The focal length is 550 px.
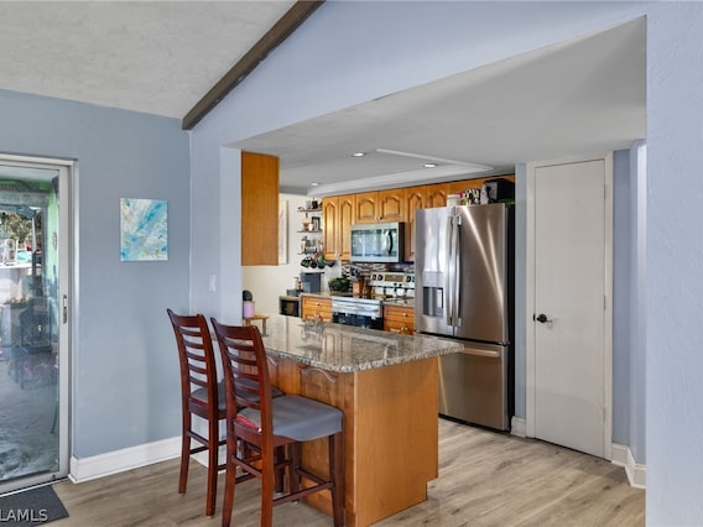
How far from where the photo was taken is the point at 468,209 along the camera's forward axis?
441 cm

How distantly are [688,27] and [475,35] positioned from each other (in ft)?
2.40

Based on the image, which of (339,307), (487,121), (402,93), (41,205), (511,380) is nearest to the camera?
(402,93)

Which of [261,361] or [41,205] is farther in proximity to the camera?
[41,205]

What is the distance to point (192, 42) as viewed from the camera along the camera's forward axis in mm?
2904

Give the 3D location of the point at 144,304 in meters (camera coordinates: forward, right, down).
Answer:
(3.63, -1.37, 0.27)

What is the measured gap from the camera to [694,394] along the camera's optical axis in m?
1.48

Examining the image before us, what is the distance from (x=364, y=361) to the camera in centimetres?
260

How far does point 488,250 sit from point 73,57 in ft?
10.1

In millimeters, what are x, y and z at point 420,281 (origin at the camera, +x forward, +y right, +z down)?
(4792, 602, 157)

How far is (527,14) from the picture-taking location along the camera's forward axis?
6.16ft

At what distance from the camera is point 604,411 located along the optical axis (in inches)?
147

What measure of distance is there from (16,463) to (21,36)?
245 centimetres

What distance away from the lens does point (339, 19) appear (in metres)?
2.56

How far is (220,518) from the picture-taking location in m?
2.91

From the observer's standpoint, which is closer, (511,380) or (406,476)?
(406,476)

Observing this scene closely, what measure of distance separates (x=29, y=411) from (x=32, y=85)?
77.1 inches

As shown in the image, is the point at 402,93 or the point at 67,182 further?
the point at 67,182

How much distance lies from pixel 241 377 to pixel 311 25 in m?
1.76

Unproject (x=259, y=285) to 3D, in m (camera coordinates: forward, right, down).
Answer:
(7.32, -1.23, 0.29)

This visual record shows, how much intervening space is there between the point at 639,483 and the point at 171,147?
12.0 ft

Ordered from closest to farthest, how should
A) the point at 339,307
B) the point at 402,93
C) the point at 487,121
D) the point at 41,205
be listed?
the point at 402,93 < the point at 487,121 < the point at 41,205 < the point at 339,307

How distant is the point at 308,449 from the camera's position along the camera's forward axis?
10.0 ft
